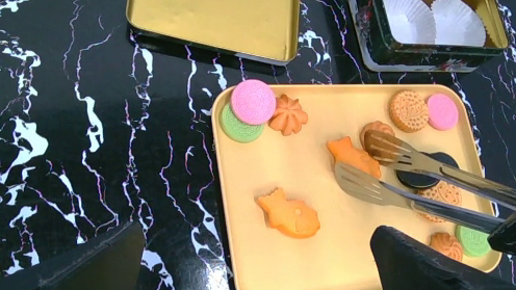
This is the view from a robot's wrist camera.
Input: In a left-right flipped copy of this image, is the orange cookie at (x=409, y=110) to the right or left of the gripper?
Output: left
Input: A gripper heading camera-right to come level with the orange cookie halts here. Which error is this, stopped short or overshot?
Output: stopped short
